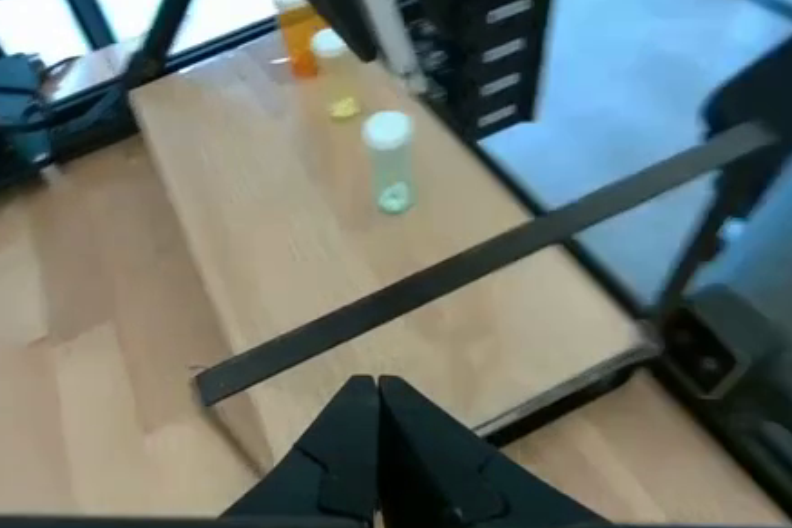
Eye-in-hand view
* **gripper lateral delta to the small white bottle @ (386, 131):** 0.026 m right.
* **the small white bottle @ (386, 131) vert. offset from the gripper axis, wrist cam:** 0.033 m up.
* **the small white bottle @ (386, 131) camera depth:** 0.338 m.
